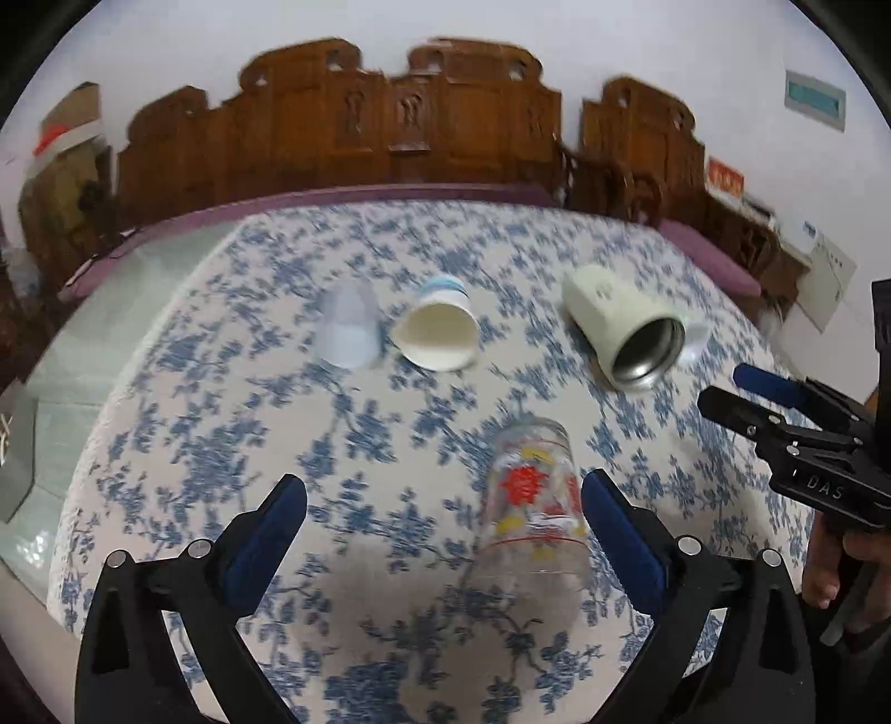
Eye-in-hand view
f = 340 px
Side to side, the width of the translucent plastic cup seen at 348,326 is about 5.7 cm.
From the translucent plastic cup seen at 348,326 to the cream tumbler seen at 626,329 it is 23.8 cm.
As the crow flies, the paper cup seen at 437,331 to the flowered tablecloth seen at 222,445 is 21.3 cm.
